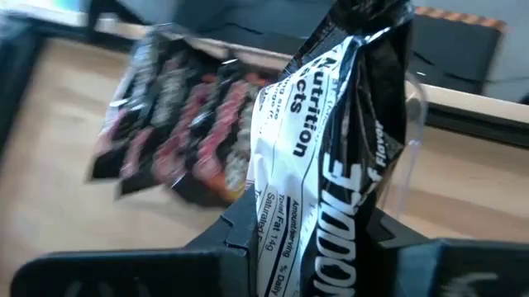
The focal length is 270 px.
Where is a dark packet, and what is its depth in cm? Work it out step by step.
Position in the image: (192, 66)
Edge pixels: (140, 189), (197, 50)
Size in the image = √((197 − 140)² + (189 − 50)²) = 150 px
True size ≈ 13.6 cm
Distance = focal length × true size / size in the image = 270 × 13.6 / 150 = 24.5 cm
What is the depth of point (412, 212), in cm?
27.5
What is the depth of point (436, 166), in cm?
27.5
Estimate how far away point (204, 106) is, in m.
0.232
